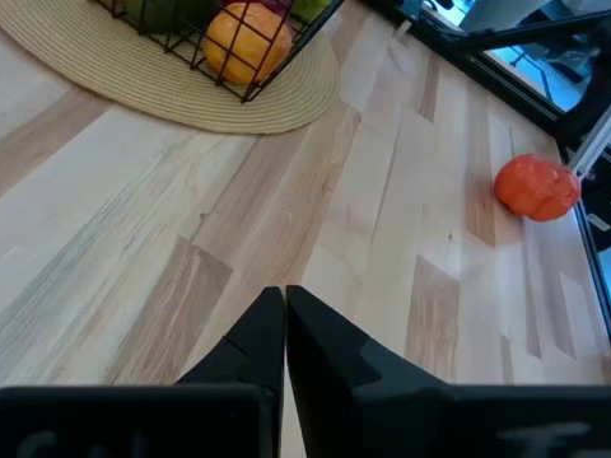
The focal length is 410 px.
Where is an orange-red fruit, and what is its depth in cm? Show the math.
Position in the image: (536, 183)
Edges: (528, 215), (547, 161)
Size in the image = sqrt((547 - 528)**2 + (215 - 161)**2) = 57 px
Physical size ~ 5.9 cm
Depth = focal length * physical size / size in the image = 410 * 5.9 / 57 = 42.4 cm
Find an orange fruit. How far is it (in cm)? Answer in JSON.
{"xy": [250, 46], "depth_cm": 32.4}
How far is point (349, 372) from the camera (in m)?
0.062
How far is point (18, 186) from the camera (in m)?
0.230
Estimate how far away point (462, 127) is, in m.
0.527
